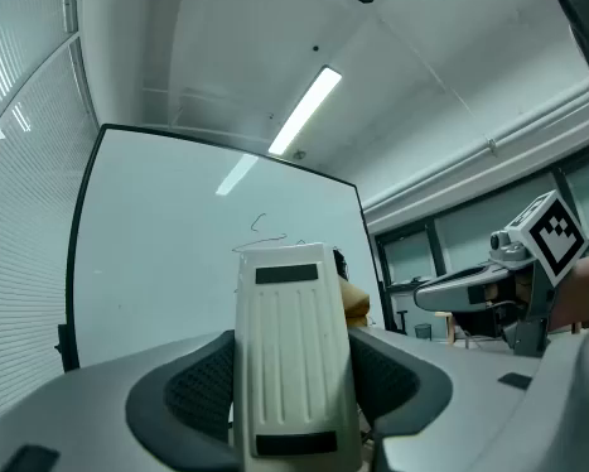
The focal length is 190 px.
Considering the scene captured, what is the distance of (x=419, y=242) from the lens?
2503 millimetres

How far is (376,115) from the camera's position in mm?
2291

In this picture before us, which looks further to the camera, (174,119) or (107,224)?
(174,119)

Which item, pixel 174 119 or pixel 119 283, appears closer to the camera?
pixel 119 283

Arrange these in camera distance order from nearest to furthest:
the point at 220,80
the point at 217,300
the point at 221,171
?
the point at 217,300 < the point at 221,171 < the point at 220,80

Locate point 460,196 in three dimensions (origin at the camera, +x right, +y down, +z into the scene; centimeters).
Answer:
(185.3, -45.4, 173.8)

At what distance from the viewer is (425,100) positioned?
6.090 feet

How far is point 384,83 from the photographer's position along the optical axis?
5.998 feet

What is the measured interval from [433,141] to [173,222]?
8.782ft

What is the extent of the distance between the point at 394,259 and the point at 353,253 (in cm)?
234.6

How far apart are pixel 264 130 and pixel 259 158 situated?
2.062 meters

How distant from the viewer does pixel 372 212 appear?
2660 millimetres

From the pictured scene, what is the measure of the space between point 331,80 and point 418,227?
7.110ft

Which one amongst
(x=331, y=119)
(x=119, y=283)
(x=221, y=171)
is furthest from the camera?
(x=331, y=119)

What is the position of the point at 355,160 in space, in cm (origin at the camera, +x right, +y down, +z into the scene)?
(97.5, -120.7, 290.0)

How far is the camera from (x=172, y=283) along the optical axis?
16.96 inches

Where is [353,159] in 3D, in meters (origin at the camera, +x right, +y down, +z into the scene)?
(0.963, -1.238, 2.924)

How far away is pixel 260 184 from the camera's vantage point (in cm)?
70.0

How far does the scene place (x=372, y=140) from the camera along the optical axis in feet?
8.550

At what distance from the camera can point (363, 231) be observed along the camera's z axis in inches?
40.61

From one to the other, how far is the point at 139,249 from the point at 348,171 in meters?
3.119

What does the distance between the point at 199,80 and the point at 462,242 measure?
141.66 inches

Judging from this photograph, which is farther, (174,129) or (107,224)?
(174,129)
